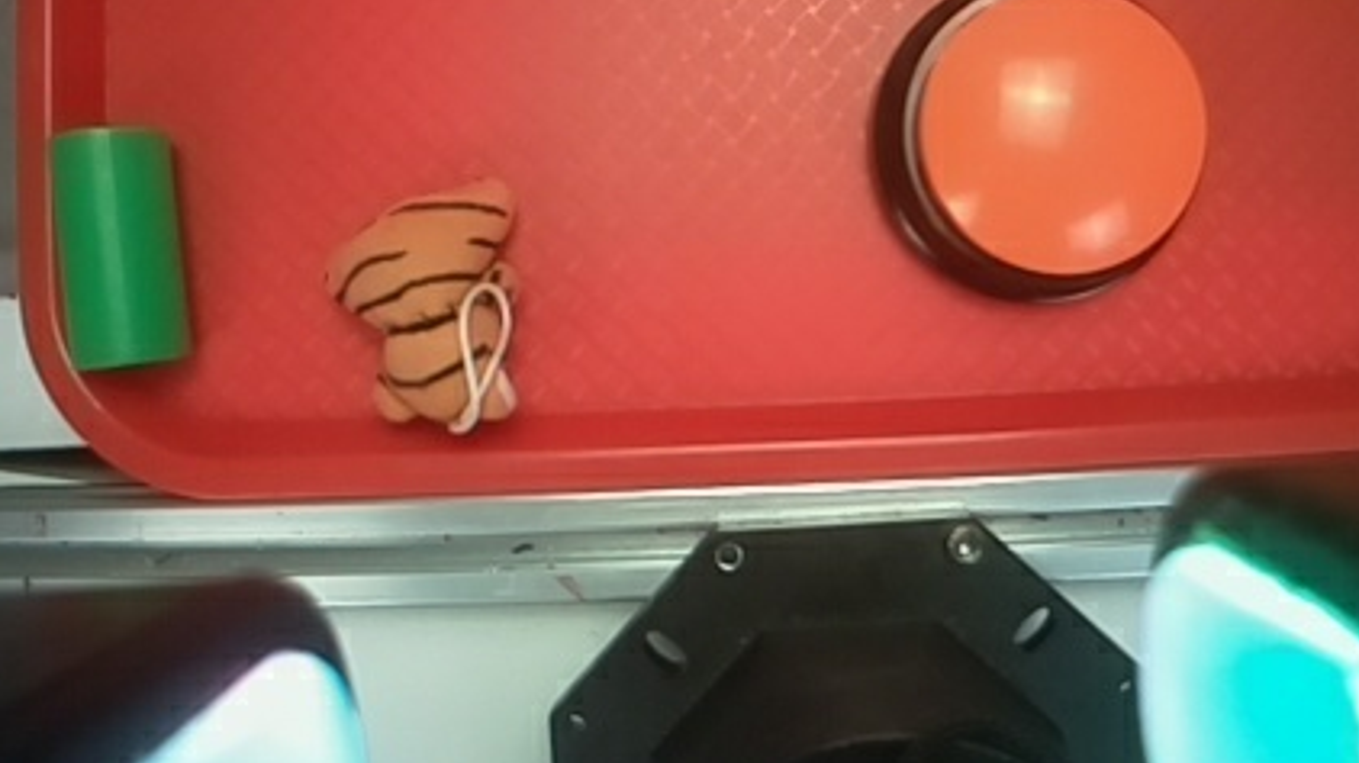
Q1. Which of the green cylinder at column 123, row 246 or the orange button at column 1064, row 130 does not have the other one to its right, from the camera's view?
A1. the orange button

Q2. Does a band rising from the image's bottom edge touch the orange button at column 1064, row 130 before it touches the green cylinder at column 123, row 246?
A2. no

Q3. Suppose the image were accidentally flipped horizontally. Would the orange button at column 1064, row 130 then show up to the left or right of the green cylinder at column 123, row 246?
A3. left

